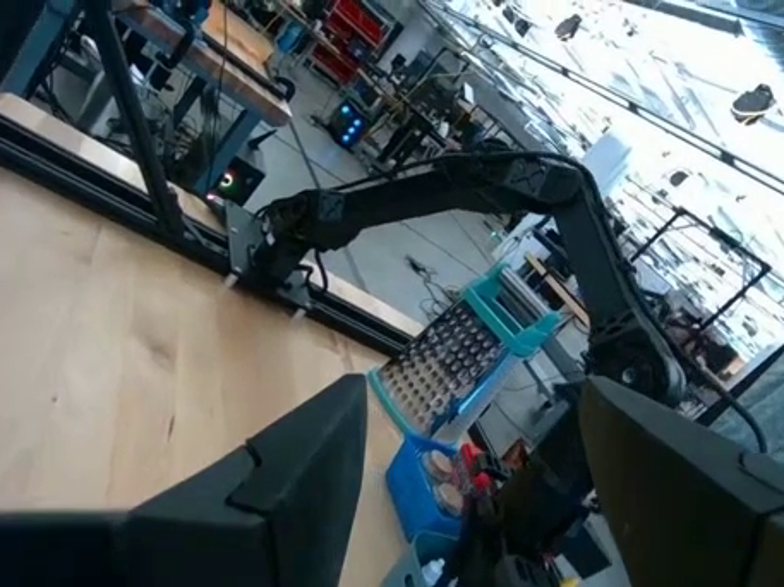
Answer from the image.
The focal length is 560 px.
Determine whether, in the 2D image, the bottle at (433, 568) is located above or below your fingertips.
below
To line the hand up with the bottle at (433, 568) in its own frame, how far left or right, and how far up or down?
0.7 cm left; 32.7 cm down
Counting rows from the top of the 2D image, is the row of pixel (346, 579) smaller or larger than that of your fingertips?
larger
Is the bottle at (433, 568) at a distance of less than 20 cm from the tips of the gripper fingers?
no
